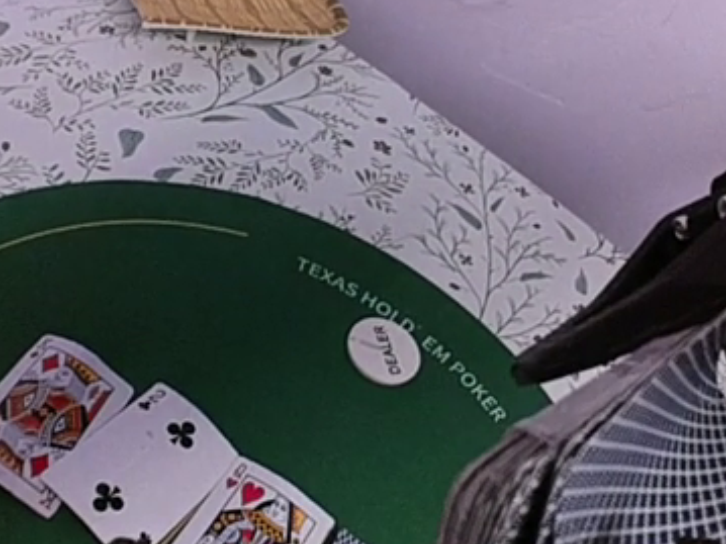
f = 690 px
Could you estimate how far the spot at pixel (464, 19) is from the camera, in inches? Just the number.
25
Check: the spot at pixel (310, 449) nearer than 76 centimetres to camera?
Yes.
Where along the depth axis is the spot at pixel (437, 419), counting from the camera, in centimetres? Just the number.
40
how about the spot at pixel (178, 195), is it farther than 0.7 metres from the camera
No.
